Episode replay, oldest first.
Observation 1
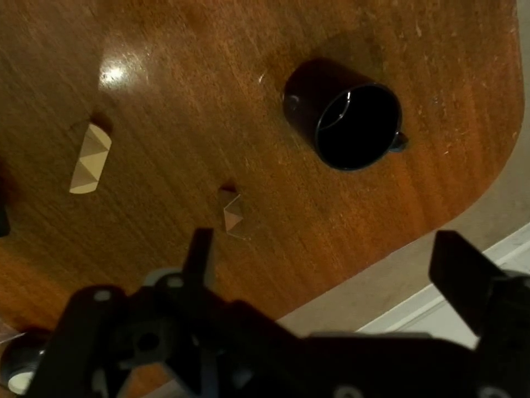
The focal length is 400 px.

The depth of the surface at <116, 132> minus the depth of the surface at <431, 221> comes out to -19.0 cm.
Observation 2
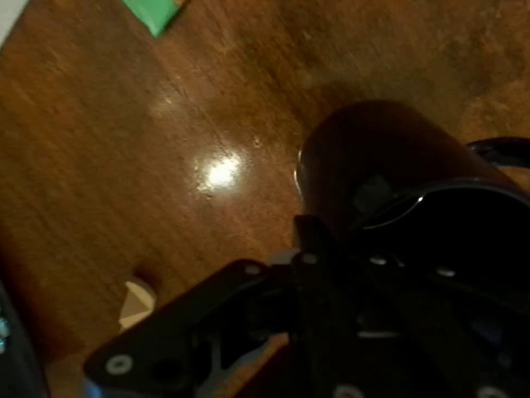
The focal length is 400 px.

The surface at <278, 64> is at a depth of 26.8 cm.
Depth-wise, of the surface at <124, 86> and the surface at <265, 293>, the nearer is the surface at <265, 293>.
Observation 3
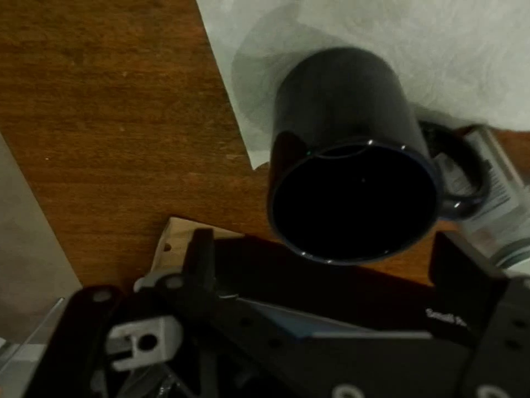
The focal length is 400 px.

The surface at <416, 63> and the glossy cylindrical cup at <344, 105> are 7.3 cm apart.
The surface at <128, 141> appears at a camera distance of 29.0 cm.
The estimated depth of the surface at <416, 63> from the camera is 23.4 cm.
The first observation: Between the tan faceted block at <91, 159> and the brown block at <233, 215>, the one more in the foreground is the tan faceted block.
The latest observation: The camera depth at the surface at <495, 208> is 20.9 cm.
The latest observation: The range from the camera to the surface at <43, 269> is 169.2 cm.
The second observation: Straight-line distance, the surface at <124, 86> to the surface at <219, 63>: 6.7 cm.
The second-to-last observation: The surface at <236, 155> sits 28.9 cm from the camera.
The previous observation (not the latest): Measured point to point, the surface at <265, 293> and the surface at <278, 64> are 19.0 cm apart.
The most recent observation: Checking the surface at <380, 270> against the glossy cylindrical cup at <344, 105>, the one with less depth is the glossy cylindrical cup at <344, 105>.
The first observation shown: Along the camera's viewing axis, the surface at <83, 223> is 42.9 cm out.
